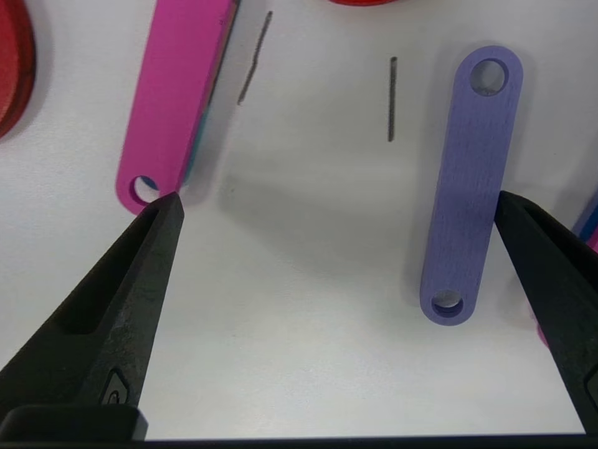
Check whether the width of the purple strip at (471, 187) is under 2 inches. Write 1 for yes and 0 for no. 1
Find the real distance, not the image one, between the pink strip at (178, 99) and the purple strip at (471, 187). 4 inches
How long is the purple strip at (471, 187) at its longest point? 4 inches
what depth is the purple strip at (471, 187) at 5 inches
